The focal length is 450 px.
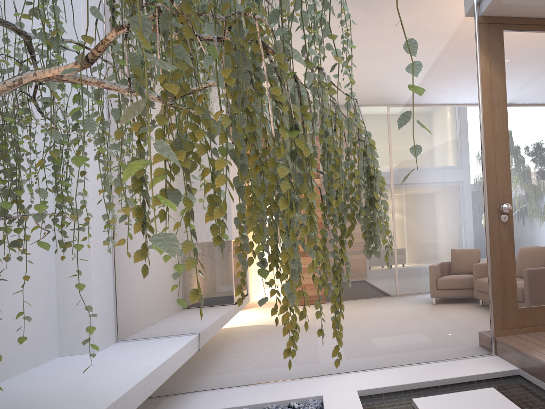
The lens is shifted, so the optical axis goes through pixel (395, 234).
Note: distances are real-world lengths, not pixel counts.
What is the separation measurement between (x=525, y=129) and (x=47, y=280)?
328 centimetres

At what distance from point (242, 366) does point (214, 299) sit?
50 cm

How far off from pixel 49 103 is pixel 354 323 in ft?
7.10

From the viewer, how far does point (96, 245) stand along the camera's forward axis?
8.79 feet

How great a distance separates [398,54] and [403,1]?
0.40m

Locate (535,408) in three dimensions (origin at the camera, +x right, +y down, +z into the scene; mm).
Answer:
(769, 951, 2449)

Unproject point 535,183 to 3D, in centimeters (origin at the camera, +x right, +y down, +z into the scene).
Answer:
(107, -40, 351)

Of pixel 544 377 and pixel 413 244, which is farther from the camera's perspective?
pixel 413 244

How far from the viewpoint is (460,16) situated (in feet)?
11.2

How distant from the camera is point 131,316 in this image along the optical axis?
292 centimetres

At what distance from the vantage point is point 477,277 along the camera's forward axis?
339 centimetres

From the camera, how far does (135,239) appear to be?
2931 mm

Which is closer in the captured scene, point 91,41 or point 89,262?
point 91,41

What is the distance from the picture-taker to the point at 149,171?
2.96 meters

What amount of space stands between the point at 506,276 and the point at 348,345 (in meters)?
1.29

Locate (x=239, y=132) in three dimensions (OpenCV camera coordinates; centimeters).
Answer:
(-26, -16, 71)

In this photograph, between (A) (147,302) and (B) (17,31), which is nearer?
(B) (17,31)

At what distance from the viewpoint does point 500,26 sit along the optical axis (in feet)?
11.4

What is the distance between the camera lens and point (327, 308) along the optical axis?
316cm

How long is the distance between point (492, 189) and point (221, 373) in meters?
2.32

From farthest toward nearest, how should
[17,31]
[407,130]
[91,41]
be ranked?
[407,130]
[17,31]
[91,41]

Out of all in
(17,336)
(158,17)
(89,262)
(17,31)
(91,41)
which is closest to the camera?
(158,17)

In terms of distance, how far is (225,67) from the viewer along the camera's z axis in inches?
30.1
